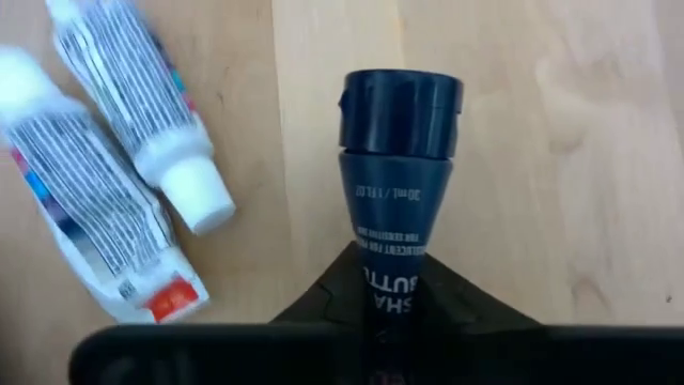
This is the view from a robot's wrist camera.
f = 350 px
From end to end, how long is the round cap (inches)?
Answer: Approximately 1.0 in
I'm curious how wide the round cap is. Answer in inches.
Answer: Approximately 0.7 in
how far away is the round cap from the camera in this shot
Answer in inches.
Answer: Approximately 2.7 in
